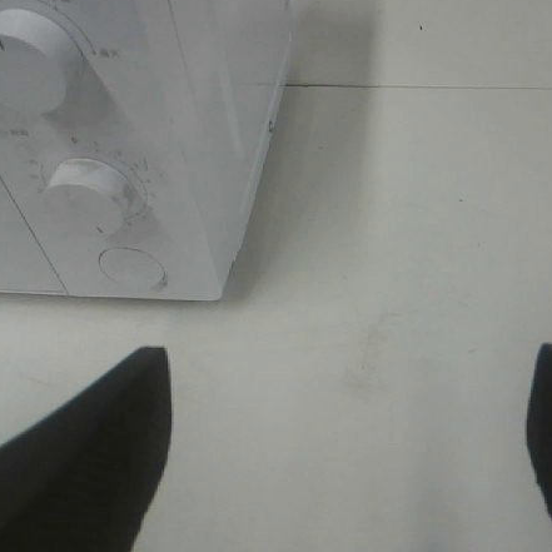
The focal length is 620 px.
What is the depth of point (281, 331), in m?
0.371
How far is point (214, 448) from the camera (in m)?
0.321
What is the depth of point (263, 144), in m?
0.461
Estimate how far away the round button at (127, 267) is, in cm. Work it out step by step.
Physical size ≈ 3.6 cm
Edges: (100, 266), (164, 270)
Size in the image = √((164 - 100)² + (270 - 266)²) = 64 px
Distance = focal length × physical size / size in the image = 620 × 3.6 / 64 = 34.9 cm
